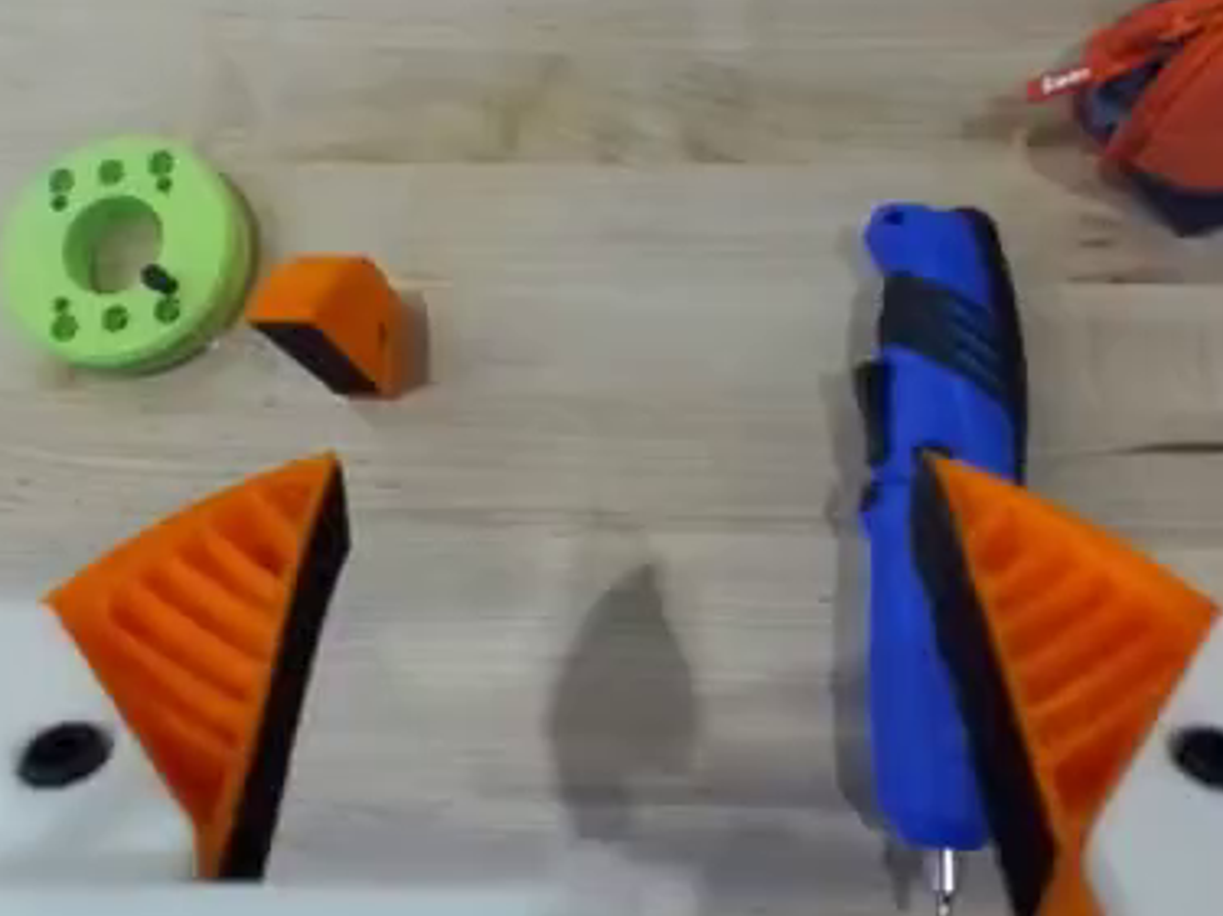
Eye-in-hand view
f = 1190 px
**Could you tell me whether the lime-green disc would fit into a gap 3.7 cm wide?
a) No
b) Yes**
a) No

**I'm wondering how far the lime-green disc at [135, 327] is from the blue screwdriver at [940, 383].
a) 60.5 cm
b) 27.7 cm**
b) 27.7 cm

